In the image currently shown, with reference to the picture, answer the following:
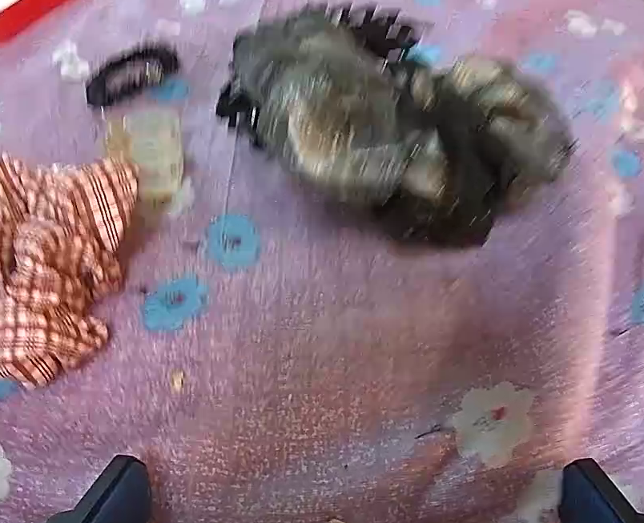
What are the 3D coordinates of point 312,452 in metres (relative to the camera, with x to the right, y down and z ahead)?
(-0.003, 0.048, 0.116)

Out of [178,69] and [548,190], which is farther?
[178,69]

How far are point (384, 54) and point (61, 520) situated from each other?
0.212 meters

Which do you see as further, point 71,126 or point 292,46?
point 71,126

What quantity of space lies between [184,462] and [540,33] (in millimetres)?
319

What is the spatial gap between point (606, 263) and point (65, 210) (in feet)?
0.560

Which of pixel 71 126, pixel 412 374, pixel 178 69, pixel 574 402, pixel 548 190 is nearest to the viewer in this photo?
pixel 574 402

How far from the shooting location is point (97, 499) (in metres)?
0.084

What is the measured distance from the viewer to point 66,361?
5.15 inches

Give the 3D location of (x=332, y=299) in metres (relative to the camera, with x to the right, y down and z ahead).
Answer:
(0.003, 0.011, 0.146)

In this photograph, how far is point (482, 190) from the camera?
0.127 m

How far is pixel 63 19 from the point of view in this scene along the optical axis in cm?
35.8

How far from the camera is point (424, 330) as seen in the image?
0.138m

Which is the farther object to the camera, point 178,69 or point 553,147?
point 178,69

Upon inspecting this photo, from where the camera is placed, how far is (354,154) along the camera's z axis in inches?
4.94

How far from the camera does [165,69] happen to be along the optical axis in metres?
0.249

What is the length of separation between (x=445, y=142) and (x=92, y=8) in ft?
1.283

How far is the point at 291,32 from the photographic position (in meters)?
0.146

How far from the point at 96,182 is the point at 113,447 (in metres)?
0.082

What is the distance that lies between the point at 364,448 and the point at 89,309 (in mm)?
98

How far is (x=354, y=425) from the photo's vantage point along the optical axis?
0.395 ft

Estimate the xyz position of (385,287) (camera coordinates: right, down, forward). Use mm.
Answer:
(19, 8, 148)

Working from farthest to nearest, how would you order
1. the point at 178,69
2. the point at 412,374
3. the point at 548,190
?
the point at 178,69, the point at 548,190, the point at 412,374
